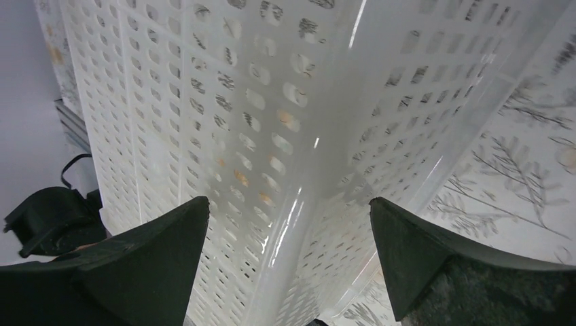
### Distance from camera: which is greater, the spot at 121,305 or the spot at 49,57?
the spot at 49,57

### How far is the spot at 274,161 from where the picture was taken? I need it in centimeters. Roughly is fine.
around 11 cm

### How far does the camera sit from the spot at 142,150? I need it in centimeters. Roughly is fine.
around 17 cm

